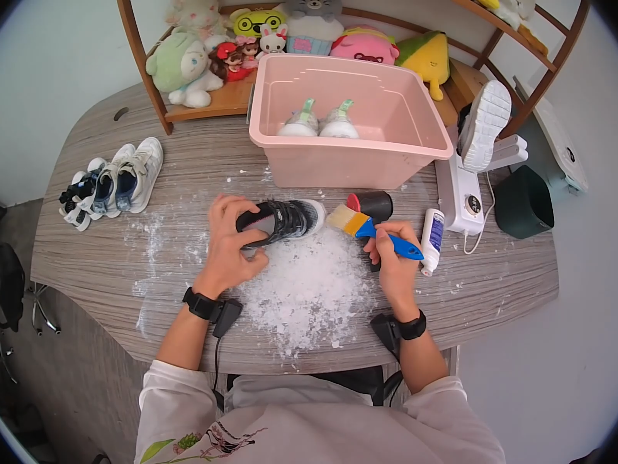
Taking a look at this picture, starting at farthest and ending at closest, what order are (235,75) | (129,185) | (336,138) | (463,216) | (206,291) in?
(235,75), (463,216), (129,185), (206,291), (336,138)

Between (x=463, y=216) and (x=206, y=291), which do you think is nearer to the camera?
(x=206, y=291)

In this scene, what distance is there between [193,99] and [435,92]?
25.86 inches

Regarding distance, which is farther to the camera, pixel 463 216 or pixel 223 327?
pixel 463 216

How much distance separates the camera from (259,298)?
1.326 ft

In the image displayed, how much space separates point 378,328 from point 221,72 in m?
0.675

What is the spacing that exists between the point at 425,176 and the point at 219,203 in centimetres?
45.9

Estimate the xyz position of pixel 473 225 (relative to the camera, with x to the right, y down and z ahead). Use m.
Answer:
(0.357, -0.014, 0.426)

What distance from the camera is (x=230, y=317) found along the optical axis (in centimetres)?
35.8

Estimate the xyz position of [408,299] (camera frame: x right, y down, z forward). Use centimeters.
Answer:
(15.3, 10.3, 33.2)

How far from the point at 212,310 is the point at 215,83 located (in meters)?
0.512

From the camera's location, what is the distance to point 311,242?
0.445 metres

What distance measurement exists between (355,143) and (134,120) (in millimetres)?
645

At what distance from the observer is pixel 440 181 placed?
501mm

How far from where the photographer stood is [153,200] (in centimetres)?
43.6

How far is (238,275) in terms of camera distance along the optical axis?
0.334 metres

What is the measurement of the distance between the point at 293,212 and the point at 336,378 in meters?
0.392

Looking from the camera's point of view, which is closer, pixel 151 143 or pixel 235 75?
pixel 151 143

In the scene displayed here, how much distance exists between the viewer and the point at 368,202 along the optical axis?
0.409m

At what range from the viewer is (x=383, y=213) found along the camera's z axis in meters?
0.422

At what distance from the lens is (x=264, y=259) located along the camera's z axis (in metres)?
0.359

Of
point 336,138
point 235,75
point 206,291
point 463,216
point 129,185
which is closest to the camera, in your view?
point 336,138

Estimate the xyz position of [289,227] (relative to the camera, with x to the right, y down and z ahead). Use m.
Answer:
(-0.030, -0.007, 0.375)
